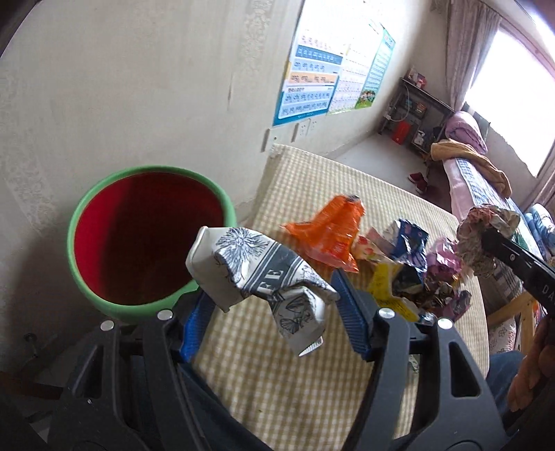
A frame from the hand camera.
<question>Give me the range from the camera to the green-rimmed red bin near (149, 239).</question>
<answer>That's 38.4 cm.</answer>
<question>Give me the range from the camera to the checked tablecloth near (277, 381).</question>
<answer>That's 17.2 cm.</answer>
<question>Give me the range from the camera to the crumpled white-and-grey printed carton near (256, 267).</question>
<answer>That's 9.5 cm.</answer>
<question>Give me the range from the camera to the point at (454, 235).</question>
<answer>That's 40.7 cm.</answer>
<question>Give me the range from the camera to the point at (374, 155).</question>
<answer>That's 164.2 cm.</answer>
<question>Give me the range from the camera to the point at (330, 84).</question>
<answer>That's 74.4 cm.</answer>
